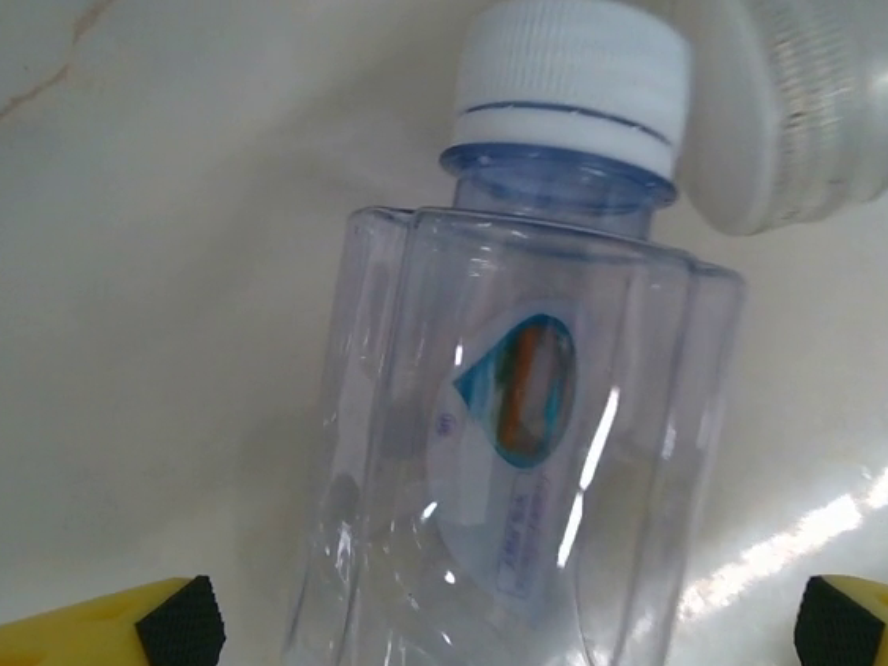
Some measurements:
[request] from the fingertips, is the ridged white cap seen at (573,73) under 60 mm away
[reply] No.
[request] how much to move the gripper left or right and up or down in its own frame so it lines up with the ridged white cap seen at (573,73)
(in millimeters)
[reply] Right: 8 mm, then up: 73 mm.
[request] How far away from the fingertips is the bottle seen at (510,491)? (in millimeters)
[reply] About 27 mm.
